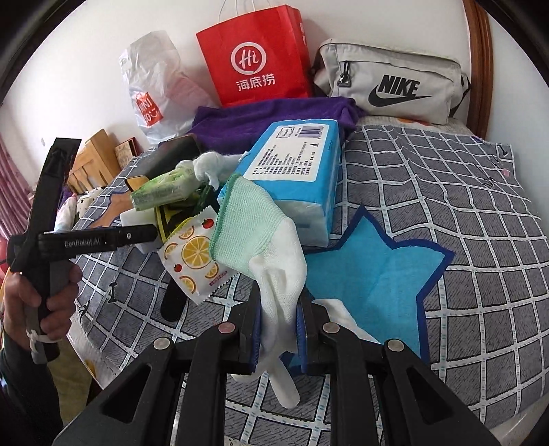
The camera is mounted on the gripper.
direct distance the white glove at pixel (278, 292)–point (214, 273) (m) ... 0.09
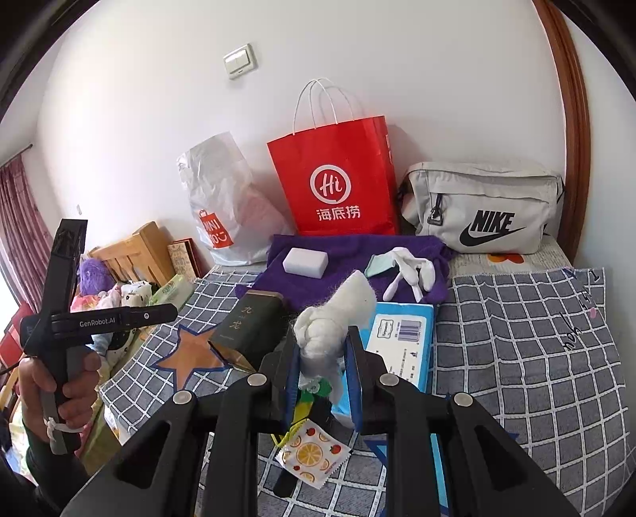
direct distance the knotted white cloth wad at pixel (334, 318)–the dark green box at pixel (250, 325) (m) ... 0.25
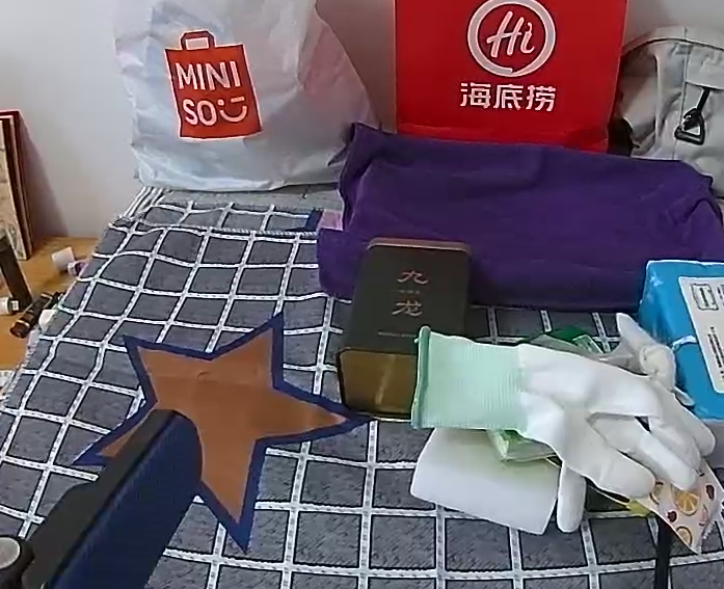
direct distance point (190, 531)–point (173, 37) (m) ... 0.41
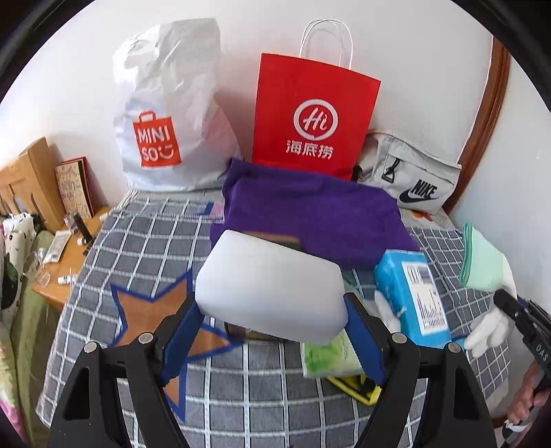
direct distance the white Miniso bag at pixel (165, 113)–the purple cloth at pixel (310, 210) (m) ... 0.31
